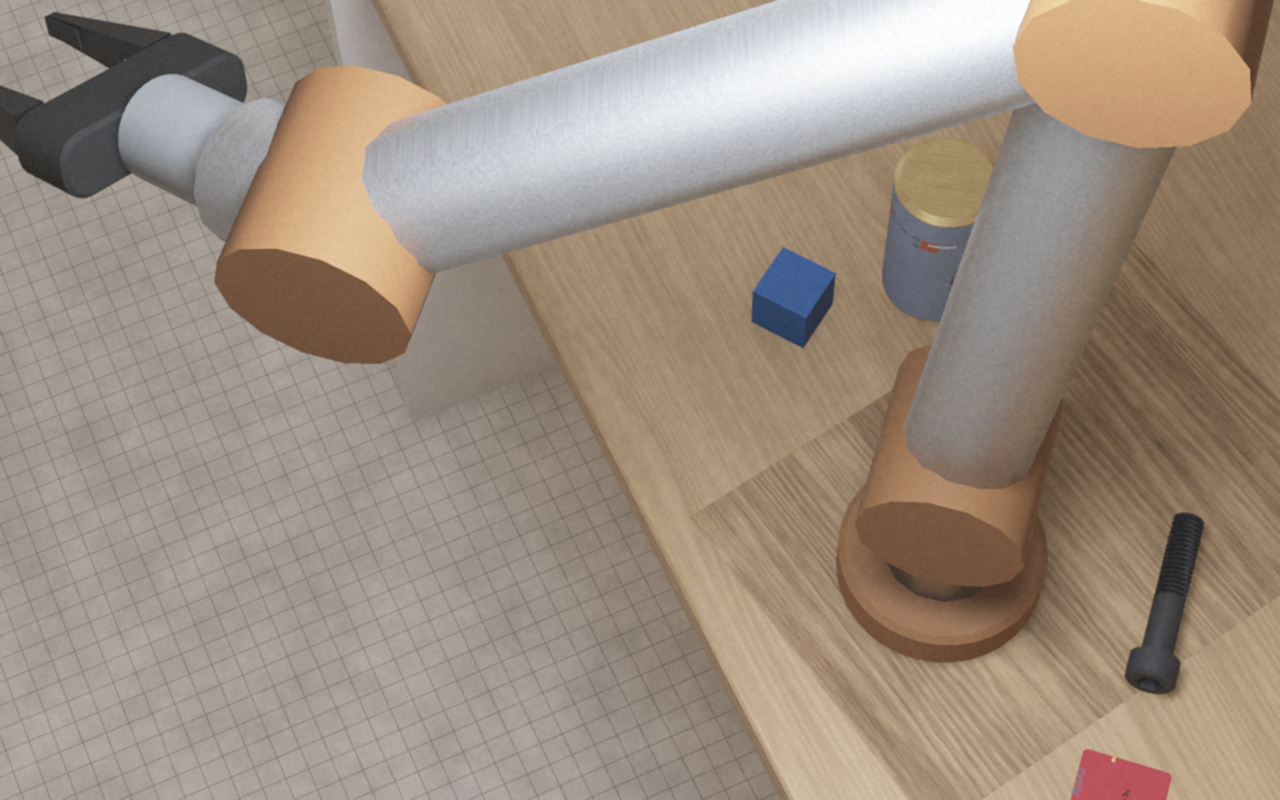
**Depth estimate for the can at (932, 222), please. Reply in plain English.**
The camera is 1.58 m from the can at (932, 222).

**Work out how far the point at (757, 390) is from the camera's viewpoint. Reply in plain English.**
1.67 m from the camera.

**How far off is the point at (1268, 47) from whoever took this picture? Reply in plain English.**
Its depth is about 1.79 m.

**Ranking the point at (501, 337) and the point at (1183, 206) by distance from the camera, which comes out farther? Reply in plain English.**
Looks like the point at (501, 337).

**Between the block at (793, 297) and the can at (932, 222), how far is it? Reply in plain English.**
Straight line: 0.11 m.

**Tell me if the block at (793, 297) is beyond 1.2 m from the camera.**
Yep.

